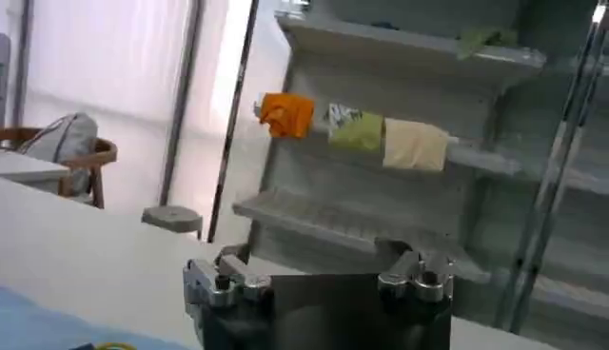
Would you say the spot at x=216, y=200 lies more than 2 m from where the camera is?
No

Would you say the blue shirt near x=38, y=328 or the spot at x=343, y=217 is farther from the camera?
The spot at x=343, y=217 is deeper.

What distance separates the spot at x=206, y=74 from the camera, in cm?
Maybe 179.1 cm.

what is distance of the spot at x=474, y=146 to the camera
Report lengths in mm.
Around 1323 mm.

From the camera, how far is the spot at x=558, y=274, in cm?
124.4 cm or so.

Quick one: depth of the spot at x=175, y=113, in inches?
Maybe 72.9 in.

